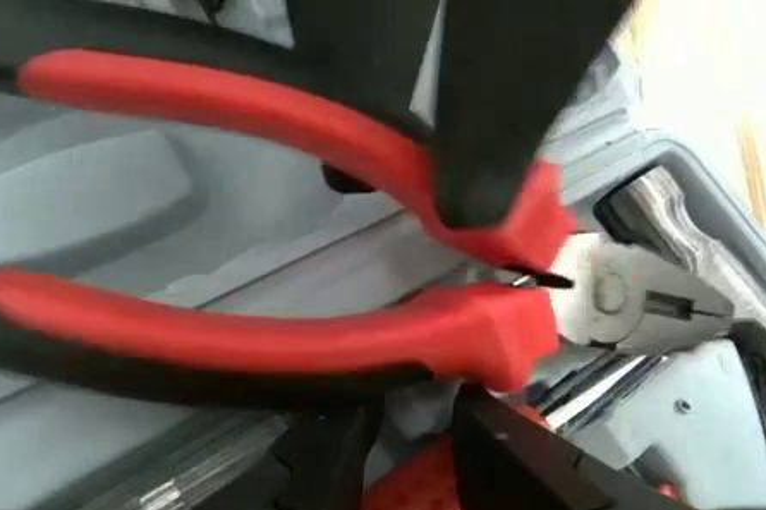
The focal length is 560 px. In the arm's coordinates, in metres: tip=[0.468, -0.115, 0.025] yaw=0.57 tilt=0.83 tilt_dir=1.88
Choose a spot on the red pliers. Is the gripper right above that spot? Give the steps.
Red pliers: pixel (322, 327)
Spot straight below the gripper: (406, 415)
Gap right in the picture ≈ -0.022 m
Gap up in the picture ≈ 0.008 m
Picture right, in the arm's axes = (cos(yaw), sin(yaw)) = (cos(0.57), sin(0.57)) = (0.842, 0.540)
Picture up, in the arm's axes = (-sin(yaw), cos(yaw)) = (-0.540, 0.842)
Move = gap right × picture right + gap up × picture up = -0.022 × (0.842, 0.540) + 0.008 × (-0.540, 0.842) = (-0.023, -0.005) m
Goal = tip + move = (0.468, -0.115) + (-0.023, -0.005) = (0.445, -0.120) m
Length of the move = √((-0.023)² + (-0.005)²) = 0.024 m
Lined up (within 0.02 m)? 0.024 ≥ 0.02, so no
